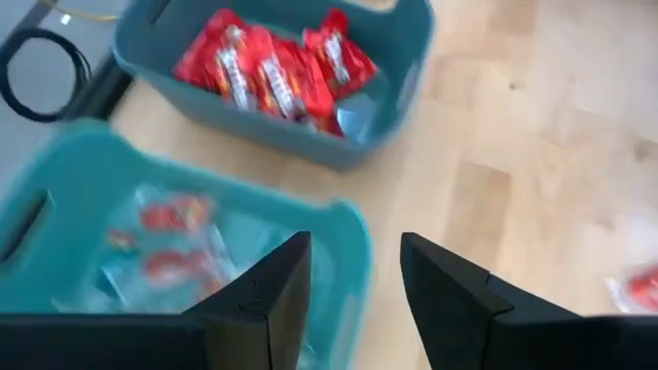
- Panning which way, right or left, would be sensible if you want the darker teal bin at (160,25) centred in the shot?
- left
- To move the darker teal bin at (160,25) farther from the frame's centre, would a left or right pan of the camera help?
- right
